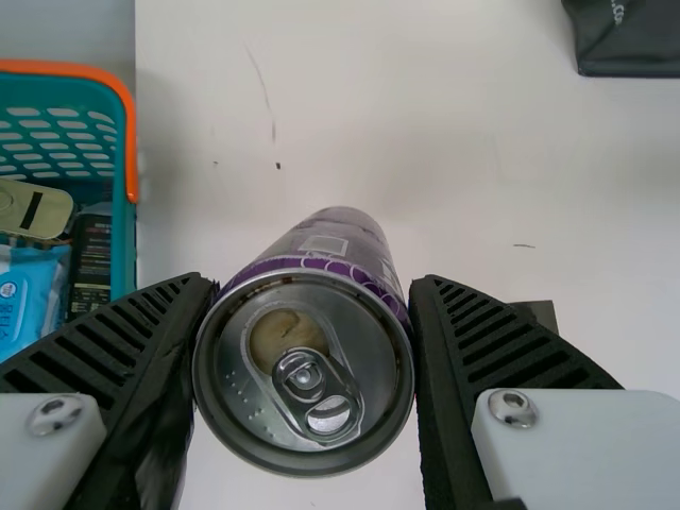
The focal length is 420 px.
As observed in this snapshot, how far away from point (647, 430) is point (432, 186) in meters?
0.367

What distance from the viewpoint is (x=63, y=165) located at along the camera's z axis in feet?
1.493

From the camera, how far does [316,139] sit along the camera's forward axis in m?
0.407

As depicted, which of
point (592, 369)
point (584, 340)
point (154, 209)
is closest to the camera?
point (592, 369)

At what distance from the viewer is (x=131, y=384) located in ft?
0.264

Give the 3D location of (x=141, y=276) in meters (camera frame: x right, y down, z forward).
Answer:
(-0.170, 0.024, 0.354)

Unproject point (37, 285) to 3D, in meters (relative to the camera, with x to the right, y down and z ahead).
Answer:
(-0.309, 0.038, 0.419)

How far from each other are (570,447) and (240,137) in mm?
384

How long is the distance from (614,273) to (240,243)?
379 mm

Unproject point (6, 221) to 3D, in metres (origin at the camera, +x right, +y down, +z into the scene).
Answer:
(-0.350, -0.028, 0.431)

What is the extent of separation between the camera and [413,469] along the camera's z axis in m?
0.352

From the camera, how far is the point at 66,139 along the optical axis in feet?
1.362

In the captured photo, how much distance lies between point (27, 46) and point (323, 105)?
1.246ft

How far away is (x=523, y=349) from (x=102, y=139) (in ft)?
1.479

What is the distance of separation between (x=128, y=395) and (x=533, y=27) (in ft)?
1.860

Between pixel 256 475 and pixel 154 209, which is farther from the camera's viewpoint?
pixel 154 209

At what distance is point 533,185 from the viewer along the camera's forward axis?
17.09 inches

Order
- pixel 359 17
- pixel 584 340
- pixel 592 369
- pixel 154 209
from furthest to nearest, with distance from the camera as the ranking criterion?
pixel 359 17 → pixel 584 340 → pixel 154 209 → pixel 592 369

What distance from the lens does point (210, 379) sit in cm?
10.4

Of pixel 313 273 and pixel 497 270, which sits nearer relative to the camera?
pixel 313 273

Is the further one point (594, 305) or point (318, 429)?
point (594, 305)

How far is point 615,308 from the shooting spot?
41.6 centimetres

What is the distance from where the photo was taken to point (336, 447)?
10.5 centimetres
